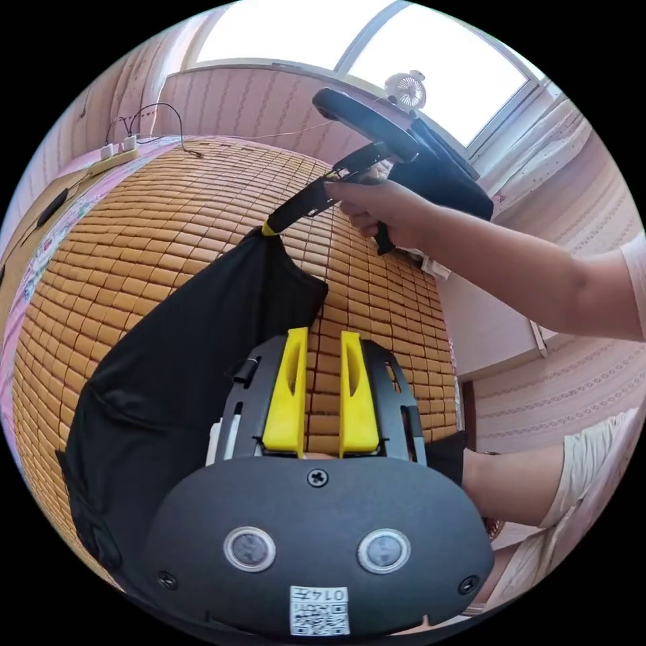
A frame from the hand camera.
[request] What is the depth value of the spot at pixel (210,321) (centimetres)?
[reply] 20.6
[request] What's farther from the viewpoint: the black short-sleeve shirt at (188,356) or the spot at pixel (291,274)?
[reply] spot at pixel (291,274)
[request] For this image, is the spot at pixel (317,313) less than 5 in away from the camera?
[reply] nope
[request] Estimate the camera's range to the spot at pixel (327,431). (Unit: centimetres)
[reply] 21.9
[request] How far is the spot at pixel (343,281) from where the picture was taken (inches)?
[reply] 12.8
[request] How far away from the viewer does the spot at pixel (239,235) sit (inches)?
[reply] 10.9
